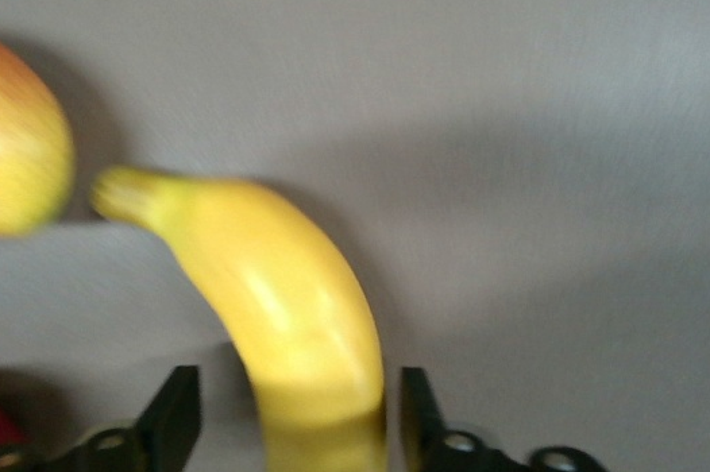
Is the banana at (293, 321) at a distance of less than 1.8 cm from the tips of the gripper fingers? True or false? False
